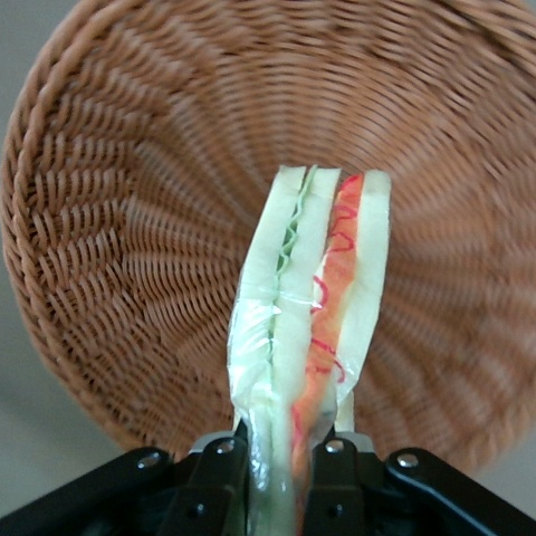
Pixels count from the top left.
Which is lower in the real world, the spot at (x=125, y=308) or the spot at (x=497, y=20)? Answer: spot at (x=125, y=308)
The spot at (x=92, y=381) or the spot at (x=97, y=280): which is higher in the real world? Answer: spot at (x=92, y=381)
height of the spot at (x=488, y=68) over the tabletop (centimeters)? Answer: 4.0
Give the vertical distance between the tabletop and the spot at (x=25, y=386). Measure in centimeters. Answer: 0.0
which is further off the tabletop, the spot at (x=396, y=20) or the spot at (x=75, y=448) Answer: spot at (x=396, y=20)
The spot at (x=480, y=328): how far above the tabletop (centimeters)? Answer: 1.8
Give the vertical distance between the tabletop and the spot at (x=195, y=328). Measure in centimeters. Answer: 2.0
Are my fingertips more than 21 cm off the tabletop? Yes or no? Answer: No.
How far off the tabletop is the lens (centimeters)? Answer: 25.4
